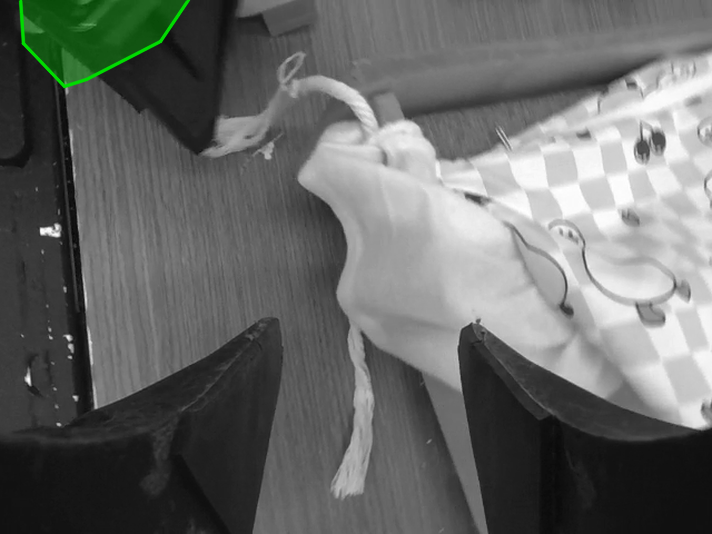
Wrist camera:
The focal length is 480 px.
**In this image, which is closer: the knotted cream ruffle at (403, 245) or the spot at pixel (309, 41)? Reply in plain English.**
The knotted cream ruffle at (403, 245) is the nearer one.

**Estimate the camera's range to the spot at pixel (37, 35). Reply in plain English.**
That's 25.2 cm.

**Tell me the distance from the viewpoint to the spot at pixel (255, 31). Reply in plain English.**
It's 29.3 cm away.

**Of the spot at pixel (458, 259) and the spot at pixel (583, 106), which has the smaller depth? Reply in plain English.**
The spot at pixel (458, 259) is nearer the lens.

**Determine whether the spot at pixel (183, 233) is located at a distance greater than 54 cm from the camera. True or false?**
false

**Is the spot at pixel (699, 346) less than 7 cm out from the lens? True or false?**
false

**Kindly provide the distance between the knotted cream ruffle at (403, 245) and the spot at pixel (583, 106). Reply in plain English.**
14.3 cm or so.

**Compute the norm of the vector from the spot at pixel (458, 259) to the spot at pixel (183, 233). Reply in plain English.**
My estimate is 15.6 cm.

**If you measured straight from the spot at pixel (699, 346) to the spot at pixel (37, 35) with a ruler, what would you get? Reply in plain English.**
They're about 33.3 cm apart.

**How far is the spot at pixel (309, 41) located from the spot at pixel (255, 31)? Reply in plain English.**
About 3.3 cm apart.

